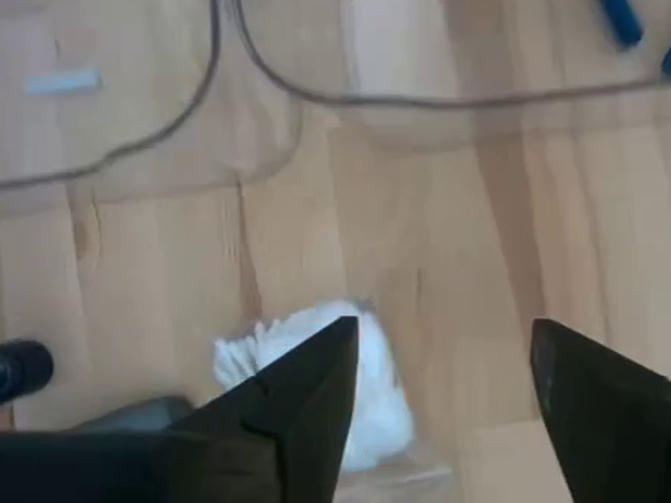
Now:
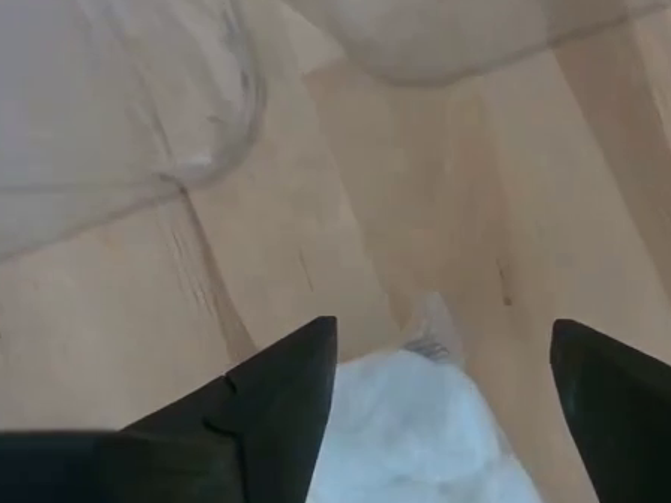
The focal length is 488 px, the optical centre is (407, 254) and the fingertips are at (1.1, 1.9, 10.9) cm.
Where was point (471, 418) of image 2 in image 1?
[376, 351]
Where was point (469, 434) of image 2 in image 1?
[373, 363]
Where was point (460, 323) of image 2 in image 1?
[387, 296]
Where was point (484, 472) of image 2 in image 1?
[379, 389]
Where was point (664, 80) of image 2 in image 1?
[535, 176]
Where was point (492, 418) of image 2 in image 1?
[391, 358]
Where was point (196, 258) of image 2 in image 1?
[236, 227]
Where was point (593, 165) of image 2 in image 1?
[486, 218]
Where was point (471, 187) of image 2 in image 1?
[411, 217]
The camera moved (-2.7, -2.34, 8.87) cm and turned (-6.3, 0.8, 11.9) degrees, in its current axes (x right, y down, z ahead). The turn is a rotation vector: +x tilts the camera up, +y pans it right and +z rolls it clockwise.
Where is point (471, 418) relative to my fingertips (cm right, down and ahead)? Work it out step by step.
Same point in image 1: (376, 351)
Lens distortion: small
Without the rotation = (376, 351) rotated by (6.3, -0.8, -11.9) degrees = (385, 302)
Shift in y = 302 - 418 = -116 px
Pixels from centre = 302 - 254 = 48 px
Depth = (focal length * move down - pixels from centre * move ahead) / shift = (488 * (-2.34) - 48 * 8.87) / (-116) = (-1141.92 - 425.76) / (-116) = -1567.68 / (-116) = 13.5 cm
Right of the camera = (x - centre x) * depth / focal length = (471 - 407) * 13.5 / 488 = 1.8 cm
Down from the camera = (y - centre y) * depth / focal length = (418 - 254) * 13.5 / 488 = 4.5 cm
From the fingertips = (right, down, depth) - fingertips = (1.8, 4.5, 13.5) - (1.1, 1.9, 10.9) = (0.7, 2.6, 2.6) cm
If I closed now, would that point be between the fingertips? no
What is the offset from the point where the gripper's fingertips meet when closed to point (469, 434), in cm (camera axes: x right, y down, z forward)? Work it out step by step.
Same point in image 1: (373, 363)
Lens distortion: small
Without the rotation = (373, 363) rotated by (6.3, -0.8, -11.9) degrees = (384, 313)
Shift in y = 313 - 434 = -121 px
Pixels from centre = 313 - 254 = 59 px
Depth = (focal length * move down - pixels from centre * move ahead) / shift = (488 * (-2.34) - 59 * 8.87) / (-121) = (-1141.92 - 523.33) / (-121) = -1665.25 / (-121) = 13.8 cm
Right of the camera = (x - centre x) * depth / focal length = (469 - 407) * 13.8 / 488 = 1.8 cm
Down from the camera = (y - centre y) * depth / focal length = (434 - 254) * 13.8 / 488 = 5.1 cm
From the fingertips = (right, down, depth) - fingertips = (1.8, 5.1, 13.8) - (1.1, 1.9, 10.9) = (0.7, 3.2, 2.9) cm
If I closed now, would that point be between the fingertips? no
